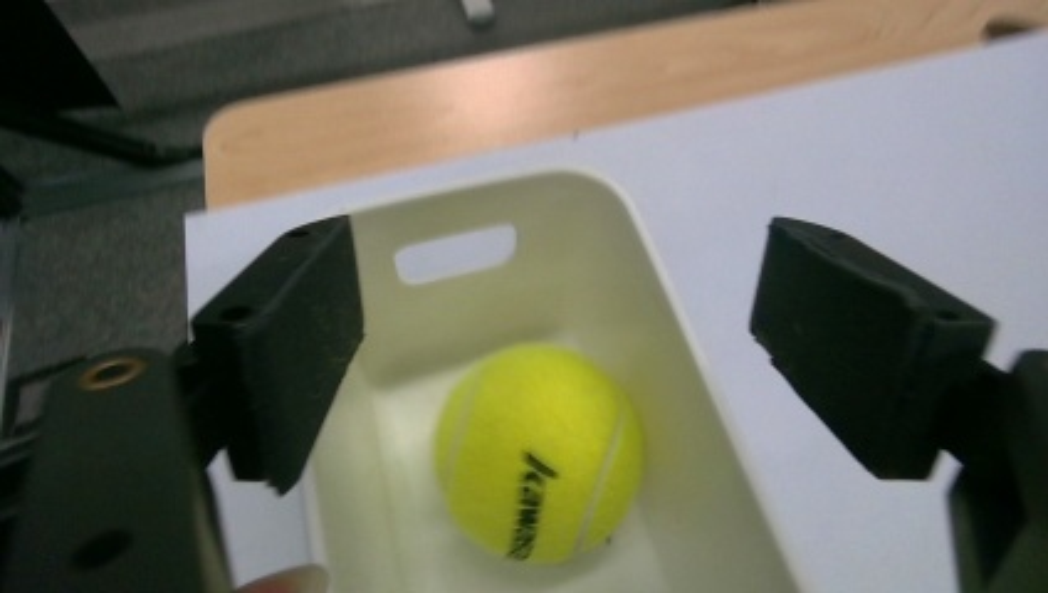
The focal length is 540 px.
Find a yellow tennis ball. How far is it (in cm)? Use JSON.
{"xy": [540, 441], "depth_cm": 14.8}
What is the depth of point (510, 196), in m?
0.16
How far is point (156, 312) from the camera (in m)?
0.95
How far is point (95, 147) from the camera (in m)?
1.00
